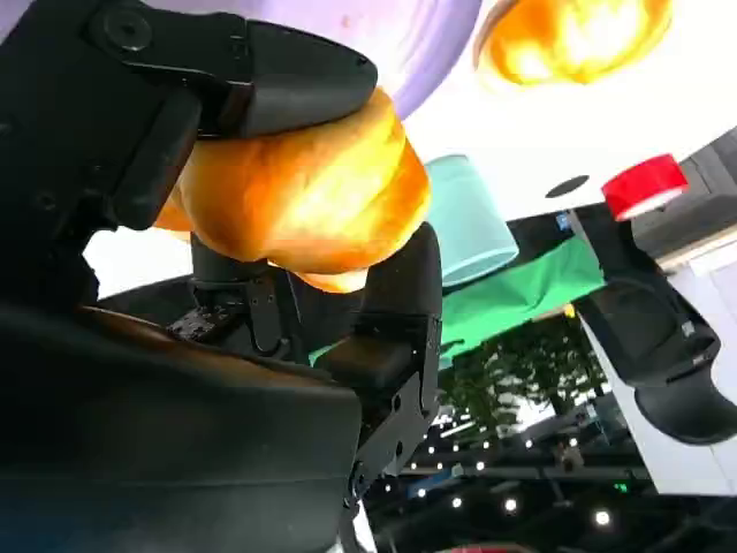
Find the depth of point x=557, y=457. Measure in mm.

Point x=557, y=457 sits about 4486 mm away.

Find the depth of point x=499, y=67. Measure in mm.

Point x=499, y=67 sits about 259 mm away.

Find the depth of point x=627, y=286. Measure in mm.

Point x=627, y=286 sits about 1175 mm away.

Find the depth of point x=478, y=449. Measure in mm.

Point x=478, y=449 sits about 4884 mm away.

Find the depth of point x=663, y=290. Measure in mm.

Point x=663, y=290 sits about 1153 mm away.

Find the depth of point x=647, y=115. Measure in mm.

Point x=647, y=115 sits about 438 mm away.

